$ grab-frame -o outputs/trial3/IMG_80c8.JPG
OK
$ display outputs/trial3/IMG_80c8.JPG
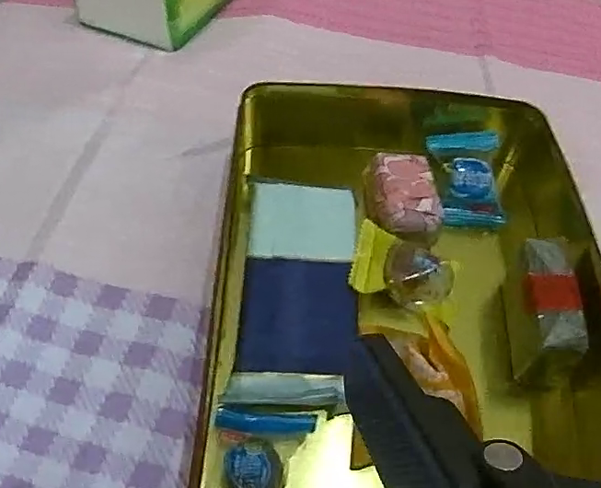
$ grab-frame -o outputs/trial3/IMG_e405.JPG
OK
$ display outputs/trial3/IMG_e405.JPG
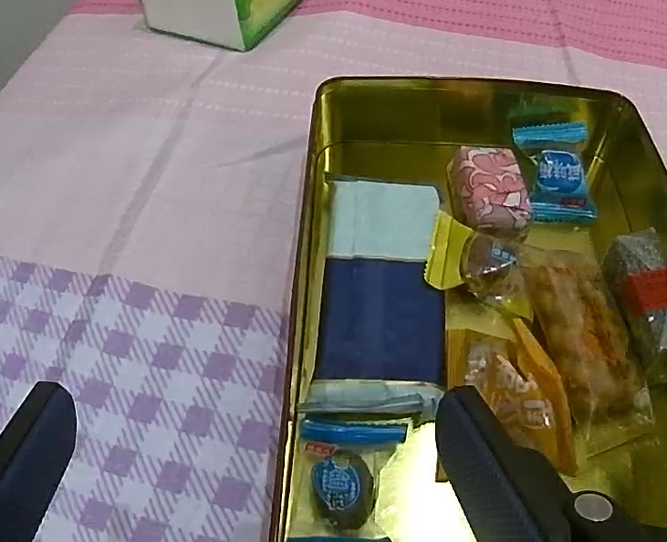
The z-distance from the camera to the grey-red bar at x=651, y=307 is 21.3 centimeters.
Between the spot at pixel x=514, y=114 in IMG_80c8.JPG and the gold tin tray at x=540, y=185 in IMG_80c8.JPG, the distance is 4.3 centimeters.
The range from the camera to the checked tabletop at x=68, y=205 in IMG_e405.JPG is 29.4 centimeters.
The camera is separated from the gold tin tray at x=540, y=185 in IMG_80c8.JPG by 30.2 centimeters.
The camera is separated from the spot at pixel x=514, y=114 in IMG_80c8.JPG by 30.7 centimeters.
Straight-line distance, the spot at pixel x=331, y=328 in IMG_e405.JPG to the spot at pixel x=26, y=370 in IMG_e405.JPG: 14.7 centimeters.
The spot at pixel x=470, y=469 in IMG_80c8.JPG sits 8.1 centimeters from the camera.
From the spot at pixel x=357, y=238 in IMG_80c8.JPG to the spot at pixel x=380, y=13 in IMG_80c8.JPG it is 24.2 centimeters.
